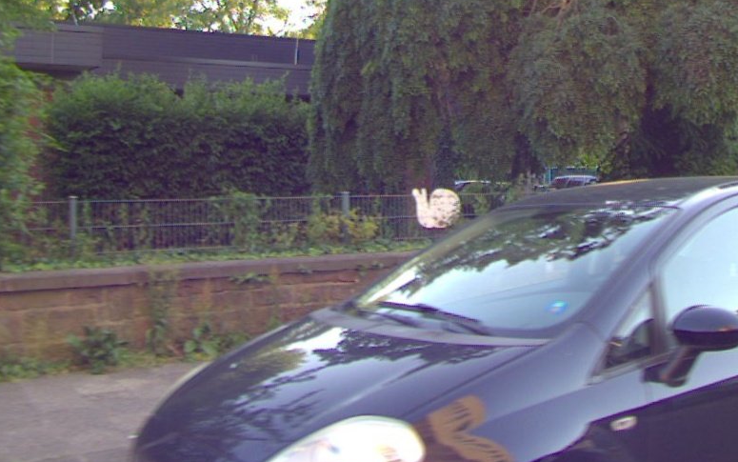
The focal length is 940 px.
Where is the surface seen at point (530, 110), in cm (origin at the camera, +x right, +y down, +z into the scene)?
(177, -127, 1019)

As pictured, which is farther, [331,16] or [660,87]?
[331,16]

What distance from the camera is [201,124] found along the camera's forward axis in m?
15.3

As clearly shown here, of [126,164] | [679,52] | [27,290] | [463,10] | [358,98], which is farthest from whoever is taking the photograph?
[126,164]

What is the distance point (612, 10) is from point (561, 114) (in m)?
1.38

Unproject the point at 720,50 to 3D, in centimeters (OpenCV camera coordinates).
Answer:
(375, -185, 982)

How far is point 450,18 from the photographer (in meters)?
10.8

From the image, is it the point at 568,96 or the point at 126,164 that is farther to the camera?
the point at 126,164

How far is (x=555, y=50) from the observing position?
405 inches

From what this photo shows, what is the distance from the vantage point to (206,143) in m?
15.5

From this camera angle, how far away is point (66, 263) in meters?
7.26

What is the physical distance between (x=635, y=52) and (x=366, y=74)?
128 inches

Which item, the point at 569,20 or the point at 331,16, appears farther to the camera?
the point at 331,16

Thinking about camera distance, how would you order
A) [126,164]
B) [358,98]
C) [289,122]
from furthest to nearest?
[289,122], [126,164], [358,98]

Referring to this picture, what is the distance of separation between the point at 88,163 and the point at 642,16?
8.45 metres

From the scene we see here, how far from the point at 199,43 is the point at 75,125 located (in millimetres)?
15747

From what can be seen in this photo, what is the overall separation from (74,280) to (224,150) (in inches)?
352

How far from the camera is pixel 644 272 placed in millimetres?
3106

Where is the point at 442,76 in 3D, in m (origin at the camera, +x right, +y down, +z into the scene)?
(0.88, -1.78, 11.10)

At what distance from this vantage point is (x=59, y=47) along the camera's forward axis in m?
16.0

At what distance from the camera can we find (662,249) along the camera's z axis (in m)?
3.20

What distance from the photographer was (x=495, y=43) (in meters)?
11.9

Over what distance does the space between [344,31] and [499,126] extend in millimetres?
2413
